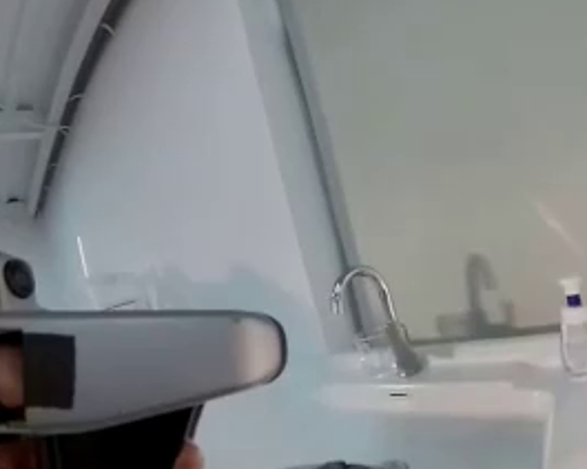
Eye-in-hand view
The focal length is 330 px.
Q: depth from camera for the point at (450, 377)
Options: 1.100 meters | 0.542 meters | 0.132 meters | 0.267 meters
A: 0.542 meters
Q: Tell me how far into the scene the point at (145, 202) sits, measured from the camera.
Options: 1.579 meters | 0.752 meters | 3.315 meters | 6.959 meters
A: 1.579 meters
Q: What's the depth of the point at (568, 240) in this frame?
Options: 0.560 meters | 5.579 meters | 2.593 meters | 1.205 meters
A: 0.560 meters
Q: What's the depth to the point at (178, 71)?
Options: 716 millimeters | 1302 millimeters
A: 1302 millimeters
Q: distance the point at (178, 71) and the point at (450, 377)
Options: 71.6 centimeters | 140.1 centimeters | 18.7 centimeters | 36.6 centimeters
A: 140.1 centimeters
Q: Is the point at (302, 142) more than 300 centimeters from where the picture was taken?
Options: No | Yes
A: No
